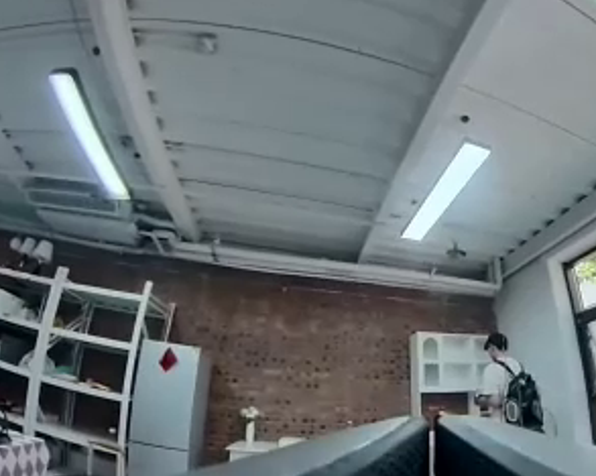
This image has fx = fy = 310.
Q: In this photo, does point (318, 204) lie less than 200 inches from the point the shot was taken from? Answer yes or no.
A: Yes.
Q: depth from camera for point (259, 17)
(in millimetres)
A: 1596 millimetres.
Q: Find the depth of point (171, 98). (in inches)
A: 87.5 inches.
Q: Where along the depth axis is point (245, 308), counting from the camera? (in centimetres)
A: 342.2 centimetres.
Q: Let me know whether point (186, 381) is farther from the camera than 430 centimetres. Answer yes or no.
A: No.
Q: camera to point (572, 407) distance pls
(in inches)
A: 70.4 inches.
